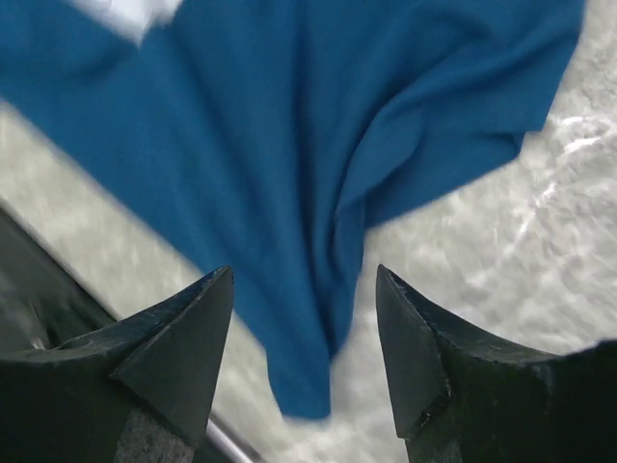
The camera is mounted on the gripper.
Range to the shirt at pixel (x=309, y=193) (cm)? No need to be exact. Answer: 25 cm
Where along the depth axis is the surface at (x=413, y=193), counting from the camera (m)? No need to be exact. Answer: 0.25 m
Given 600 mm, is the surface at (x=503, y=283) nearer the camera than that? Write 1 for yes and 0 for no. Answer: 1
